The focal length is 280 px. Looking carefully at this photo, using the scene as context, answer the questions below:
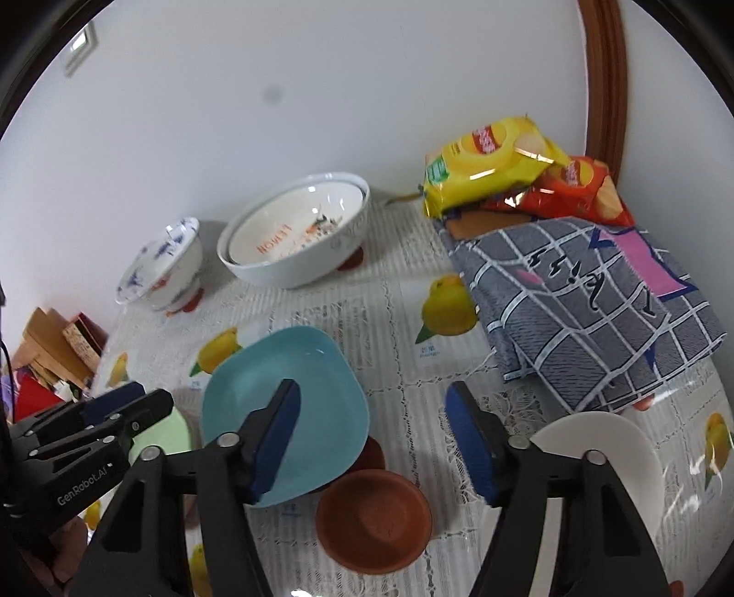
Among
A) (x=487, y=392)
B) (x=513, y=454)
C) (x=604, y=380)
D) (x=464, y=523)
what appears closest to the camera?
(x=513, y=454)

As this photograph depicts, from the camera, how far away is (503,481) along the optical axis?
0.063 m

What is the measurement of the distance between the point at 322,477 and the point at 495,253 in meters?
0.222

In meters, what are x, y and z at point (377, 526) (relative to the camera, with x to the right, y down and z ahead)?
(0.003, 0.142, 0.150)

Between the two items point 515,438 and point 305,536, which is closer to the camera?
point 515,438

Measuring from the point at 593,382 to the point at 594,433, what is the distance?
31 millimetres

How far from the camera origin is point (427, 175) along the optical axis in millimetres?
308

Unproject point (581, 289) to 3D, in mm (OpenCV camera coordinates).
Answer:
(181, -21, 198)

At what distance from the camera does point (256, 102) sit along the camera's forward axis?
0.284m

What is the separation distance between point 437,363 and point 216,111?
0.429 meters

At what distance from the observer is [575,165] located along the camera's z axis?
0.257 m

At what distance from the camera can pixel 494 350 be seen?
0.212 meters

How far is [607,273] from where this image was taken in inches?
7.72

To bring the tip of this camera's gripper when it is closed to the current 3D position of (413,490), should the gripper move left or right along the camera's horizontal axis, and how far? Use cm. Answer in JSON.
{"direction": "right", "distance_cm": 2.3}

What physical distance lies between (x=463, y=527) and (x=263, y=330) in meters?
0.254

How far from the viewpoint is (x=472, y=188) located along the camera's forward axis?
28.3 centimetres

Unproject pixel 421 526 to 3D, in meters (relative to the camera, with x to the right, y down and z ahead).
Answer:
(0.029, 0.126, 0.131)

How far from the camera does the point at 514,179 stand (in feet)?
0.838

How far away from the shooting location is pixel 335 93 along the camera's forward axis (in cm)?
29.5

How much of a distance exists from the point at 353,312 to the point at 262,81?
335 millimetres

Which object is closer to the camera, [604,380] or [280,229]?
[604,380]

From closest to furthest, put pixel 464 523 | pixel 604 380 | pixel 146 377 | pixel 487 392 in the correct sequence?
pixel 604 380
pixel 464 523
pixel 487 392
pixel 146 377

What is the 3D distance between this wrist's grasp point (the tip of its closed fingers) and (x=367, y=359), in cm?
11.2

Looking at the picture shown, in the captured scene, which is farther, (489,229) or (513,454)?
(489,229)

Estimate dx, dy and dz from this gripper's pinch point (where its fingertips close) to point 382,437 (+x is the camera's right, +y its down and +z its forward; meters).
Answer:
(0.006, 0.055, 0.067)

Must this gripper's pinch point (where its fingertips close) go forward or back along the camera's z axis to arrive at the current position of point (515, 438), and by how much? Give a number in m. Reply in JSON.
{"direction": "back", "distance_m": 0.054}
